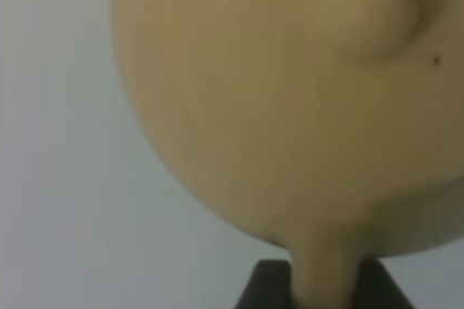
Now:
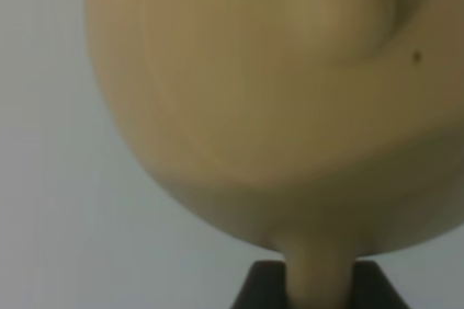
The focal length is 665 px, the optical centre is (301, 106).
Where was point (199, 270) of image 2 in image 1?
[140, 236]
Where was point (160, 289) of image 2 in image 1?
[96, 249]
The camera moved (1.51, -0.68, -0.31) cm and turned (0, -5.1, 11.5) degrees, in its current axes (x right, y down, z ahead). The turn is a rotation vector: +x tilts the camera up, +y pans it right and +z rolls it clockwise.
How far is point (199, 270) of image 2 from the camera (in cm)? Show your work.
In image 1: (140, 236)
Lens distortion: small
Corrected for the turn = (140, 236) rotated by (0, 5.1, -11.5) degrees = (230, 257)
Disparity in x = 230 − 199 = 31 px
Pixels from centre = 230 − 301 = -71 px
Depth = (focal length × move right − pixels from centre × move ahead) / disparity = (665 × 1.51 − (-71) × (-0.31)) / 31 = (1004.15 − 22.01) / 31 = 982.14 / 31 = 31.7 cm
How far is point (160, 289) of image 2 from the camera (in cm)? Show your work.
In image 1: (96, 249)
Lens distortion: small
Corrected for the turn = (96, 249) rotated by (0, 5.1, -11.5) degrees = (190, 277)
Disparity in x = 190 − 160 = 30 px
Pixels from centre = 190 − 301 = -111 px
Depth = (focal length × move right − pixels from centre × move ahead) / disparity = (665 × 1.51 − (-111) × (-0.31)) / 30 = (1004.15 − 34.41) / 30 = 969.74 / 30 = 32.3 cm
